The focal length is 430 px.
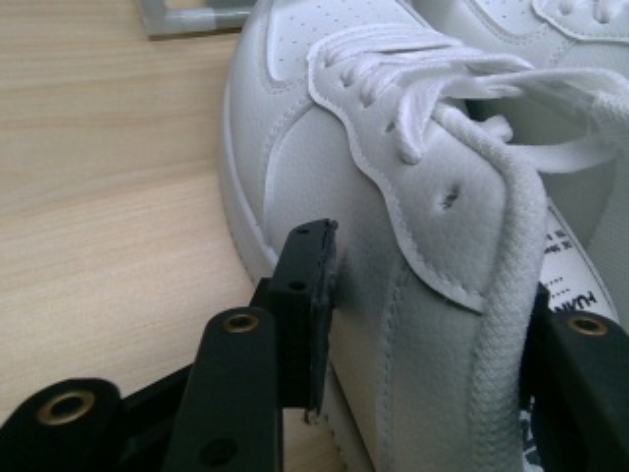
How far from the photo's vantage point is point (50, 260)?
0.531ft

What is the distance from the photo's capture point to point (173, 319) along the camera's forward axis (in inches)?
6.08

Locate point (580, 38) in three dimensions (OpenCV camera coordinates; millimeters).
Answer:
(105, -78, 158)

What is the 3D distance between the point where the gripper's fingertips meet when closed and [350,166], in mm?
24

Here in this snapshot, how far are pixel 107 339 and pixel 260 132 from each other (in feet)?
0.28

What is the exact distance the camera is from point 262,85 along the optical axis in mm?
146

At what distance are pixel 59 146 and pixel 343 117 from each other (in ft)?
0.46

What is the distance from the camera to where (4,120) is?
0.635 feet

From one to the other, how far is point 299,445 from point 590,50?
0.580 feet

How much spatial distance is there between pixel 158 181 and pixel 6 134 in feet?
0.22

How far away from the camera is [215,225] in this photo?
0.18 meters

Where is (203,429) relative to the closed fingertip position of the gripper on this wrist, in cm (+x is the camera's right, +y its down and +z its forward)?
(-3.3, 2.1, -5.8)

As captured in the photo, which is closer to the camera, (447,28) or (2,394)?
(2,394)

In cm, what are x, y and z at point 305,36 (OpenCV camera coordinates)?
(-0.3, -7.5, 16.1)

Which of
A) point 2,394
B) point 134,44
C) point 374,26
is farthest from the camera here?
point 134,44

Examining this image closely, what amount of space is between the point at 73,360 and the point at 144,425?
3.73 inches

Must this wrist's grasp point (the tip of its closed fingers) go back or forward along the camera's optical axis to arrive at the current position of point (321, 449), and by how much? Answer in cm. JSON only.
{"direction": "forward", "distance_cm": 2.0}

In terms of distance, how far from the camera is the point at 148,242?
0.17 m

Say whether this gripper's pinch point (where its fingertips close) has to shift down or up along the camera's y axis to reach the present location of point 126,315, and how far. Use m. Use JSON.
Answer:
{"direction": "down", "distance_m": 0.026}

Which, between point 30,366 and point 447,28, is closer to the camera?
point 30,366

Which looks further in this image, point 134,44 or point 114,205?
point 134,44

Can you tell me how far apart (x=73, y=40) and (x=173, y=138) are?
0.09m

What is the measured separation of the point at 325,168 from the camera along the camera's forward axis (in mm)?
109

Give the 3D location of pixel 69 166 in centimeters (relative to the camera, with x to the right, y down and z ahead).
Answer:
(-10.0, -2.9, 18.5)

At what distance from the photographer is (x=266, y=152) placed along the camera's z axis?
0.13 meters

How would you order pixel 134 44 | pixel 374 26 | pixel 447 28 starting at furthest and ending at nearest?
pixel 134 44, pixel 447 28, pixel 374 26

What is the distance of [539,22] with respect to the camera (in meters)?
0.17
